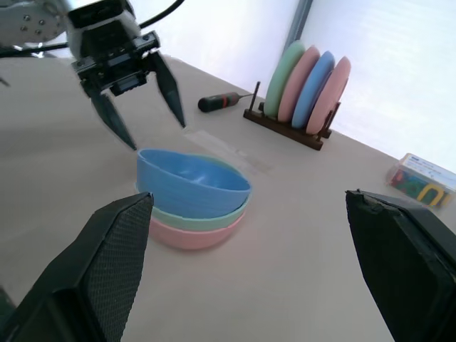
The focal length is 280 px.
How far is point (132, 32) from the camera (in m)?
0.269
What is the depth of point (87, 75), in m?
0.264
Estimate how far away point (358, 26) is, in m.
0.916
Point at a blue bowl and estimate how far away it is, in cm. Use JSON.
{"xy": [190, 187], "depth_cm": 26.5}
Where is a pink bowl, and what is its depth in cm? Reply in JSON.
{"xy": [172, 236], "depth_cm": 30.6}
